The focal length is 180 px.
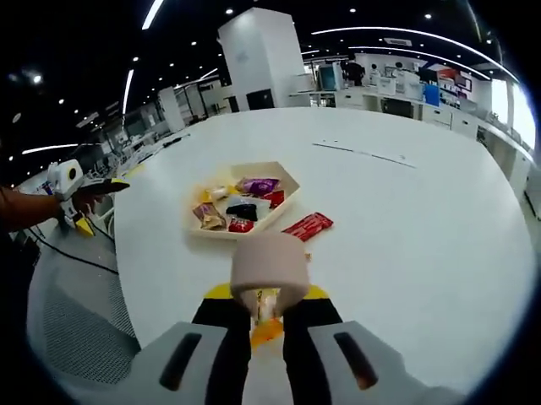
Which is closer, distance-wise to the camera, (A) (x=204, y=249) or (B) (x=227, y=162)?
(A) (x=204, y=249)

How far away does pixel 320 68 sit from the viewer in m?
1.874

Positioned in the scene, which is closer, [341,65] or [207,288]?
[207,288]

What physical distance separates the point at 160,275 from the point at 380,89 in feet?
8.213

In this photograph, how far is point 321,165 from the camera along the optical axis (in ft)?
1.260

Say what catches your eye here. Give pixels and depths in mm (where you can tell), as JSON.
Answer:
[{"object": "grey mesh chair", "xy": [75, 329]}, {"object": "yellow-orange snack packet", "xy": [267, 327]}, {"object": "cable", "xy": [69, 256]}, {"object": "beige hexagonal tray", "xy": [286, 173], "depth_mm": 317}, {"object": "red packet", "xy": [308, 225], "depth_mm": 239}]

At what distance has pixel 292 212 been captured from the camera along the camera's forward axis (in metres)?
0.284

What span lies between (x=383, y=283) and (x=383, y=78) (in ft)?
7.716

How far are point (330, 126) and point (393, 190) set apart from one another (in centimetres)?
43.2

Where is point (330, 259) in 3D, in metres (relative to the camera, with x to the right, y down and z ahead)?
(0.075, 0.067, 0.203)

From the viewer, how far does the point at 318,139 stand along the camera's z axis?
0.518 meters

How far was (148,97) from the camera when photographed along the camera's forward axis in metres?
4.528

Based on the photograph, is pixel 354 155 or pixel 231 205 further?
pixel 354 155

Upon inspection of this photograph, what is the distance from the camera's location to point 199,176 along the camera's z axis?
48.2cm

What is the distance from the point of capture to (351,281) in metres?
0.172

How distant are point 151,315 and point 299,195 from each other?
31.1cm

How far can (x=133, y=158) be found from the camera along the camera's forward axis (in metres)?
1.075

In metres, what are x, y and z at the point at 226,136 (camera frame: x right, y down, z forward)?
(-0.201, -0.327, 0.795)
